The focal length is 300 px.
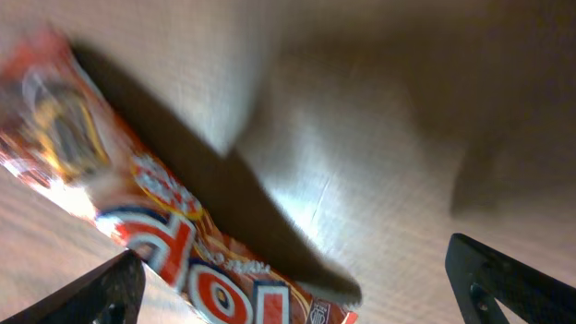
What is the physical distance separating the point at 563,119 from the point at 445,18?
5.0 cm

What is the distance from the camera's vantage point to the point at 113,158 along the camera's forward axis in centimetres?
10.9

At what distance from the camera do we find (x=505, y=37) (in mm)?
90

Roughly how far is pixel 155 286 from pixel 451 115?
15.8 centimetres

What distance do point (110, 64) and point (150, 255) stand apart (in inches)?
2.99

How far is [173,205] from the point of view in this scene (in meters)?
0.12

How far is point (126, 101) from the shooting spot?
12.1 centimetres

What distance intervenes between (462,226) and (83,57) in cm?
16.2

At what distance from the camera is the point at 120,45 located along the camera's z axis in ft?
0.37

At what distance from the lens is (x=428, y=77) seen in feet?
0.32

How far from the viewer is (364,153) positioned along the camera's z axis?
0.11m

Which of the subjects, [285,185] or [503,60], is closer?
[503,60]

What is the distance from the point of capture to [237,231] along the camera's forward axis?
0.434 ft

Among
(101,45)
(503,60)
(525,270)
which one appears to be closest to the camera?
(525,270)

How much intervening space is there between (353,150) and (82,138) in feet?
0.32

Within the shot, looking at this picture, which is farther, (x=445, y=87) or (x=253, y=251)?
(x=253, y=251)

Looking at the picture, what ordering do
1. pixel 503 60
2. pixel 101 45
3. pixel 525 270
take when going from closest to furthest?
pixel 525 270 → pixel 503 60 → pixel 101 45

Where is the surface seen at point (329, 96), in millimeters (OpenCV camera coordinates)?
(14, -23, 105)

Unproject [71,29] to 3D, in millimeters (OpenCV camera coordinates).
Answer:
(-85, -52, 115)

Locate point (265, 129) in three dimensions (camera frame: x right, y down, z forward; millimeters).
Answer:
(-9, -12, 114)

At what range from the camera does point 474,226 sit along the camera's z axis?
0.11m
